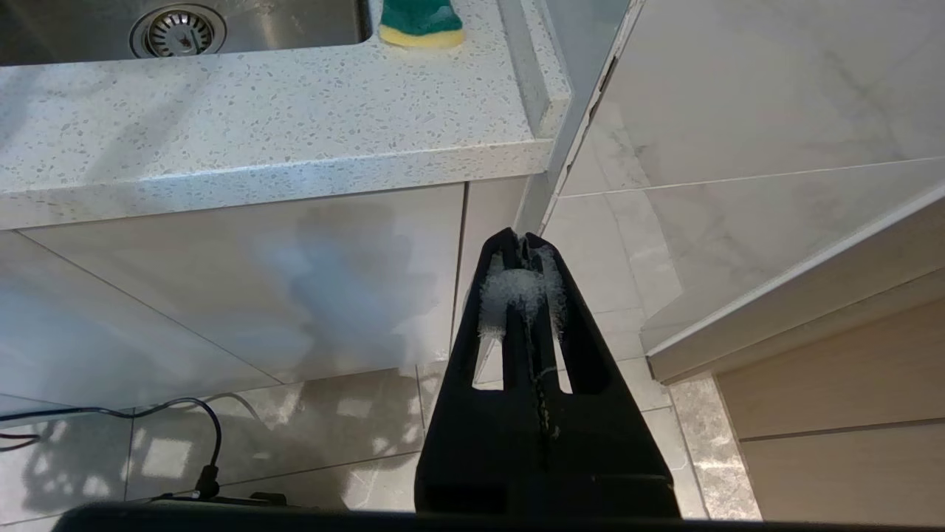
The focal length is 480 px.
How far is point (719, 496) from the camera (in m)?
0.964
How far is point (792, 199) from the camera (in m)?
0.402
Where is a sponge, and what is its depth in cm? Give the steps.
Position in the image: (421, 24)
Endpoints: (380, 24), (461, 24)
Apparent span = 461 - 380 = 81 px
Physical span ≈ 5.4 cm
Distance = focal length * physical span / apparent span = 480 * 5.4 / 81 = 32.0 cm
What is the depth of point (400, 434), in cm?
95.5
